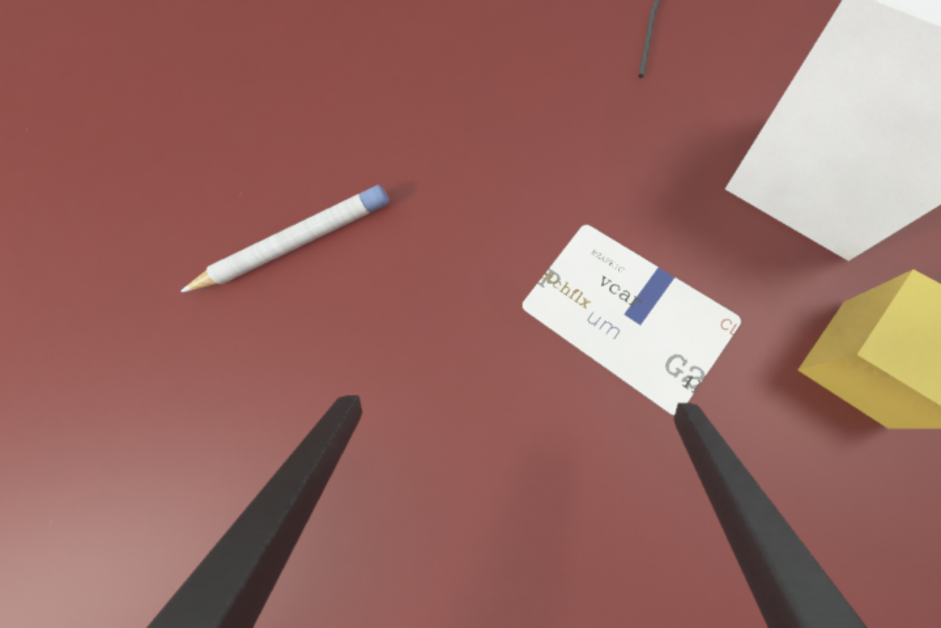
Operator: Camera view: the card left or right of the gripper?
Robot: right
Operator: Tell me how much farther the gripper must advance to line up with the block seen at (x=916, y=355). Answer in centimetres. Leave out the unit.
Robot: 3.3
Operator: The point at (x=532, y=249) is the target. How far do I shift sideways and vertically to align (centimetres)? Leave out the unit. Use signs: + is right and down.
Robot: (0.6, -0.5)
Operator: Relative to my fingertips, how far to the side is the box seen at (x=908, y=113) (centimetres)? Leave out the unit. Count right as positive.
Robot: 11.7
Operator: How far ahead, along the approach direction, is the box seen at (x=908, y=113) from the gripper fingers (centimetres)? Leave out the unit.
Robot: 5.5
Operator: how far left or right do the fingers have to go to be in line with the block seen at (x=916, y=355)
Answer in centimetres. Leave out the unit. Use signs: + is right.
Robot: 13.2
